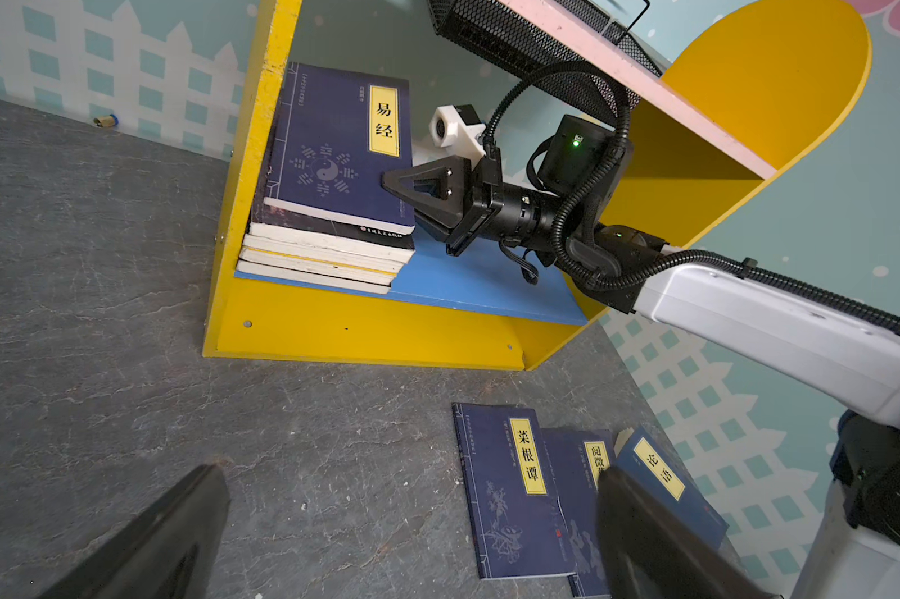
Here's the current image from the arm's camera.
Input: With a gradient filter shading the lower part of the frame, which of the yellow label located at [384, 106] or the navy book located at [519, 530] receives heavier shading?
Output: the navy book
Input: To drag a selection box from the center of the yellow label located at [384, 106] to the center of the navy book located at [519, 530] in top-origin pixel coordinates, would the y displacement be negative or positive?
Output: positive
